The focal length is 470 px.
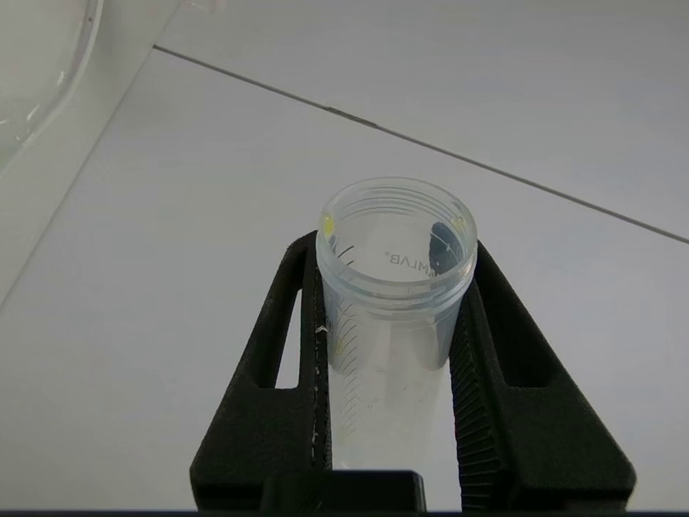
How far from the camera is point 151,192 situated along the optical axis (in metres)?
0.34

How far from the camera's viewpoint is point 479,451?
107 millimetres

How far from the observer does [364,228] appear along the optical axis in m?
0.16

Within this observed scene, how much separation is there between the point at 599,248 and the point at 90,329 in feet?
1.31

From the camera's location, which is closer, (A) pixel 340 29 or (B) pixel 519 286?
(B) pixel 519 286

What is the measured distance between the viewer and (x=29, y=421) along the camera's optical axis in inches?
10.79

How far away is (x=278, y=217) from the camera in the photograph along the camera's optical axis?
35.3 centimetres

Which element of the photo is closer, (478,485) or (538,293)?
(478,485)

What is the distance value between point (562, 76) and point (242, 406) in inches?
18.84

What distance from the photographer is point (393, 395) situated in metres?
0.15

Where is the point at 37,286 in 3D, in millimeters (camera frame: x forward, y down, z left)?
(302, 18, 200)

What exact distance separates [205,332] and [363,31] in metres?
0.31

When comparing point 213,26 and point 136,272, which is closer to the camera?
point 136,272

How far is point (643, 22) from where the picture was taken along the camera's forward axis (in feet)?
1.66

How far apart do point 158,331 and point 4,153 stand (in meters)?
0.13

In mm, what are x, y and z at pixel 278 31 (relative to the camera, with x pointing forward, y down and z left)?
(415, -201, 59)

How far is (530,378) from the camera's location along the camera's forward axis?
118mm
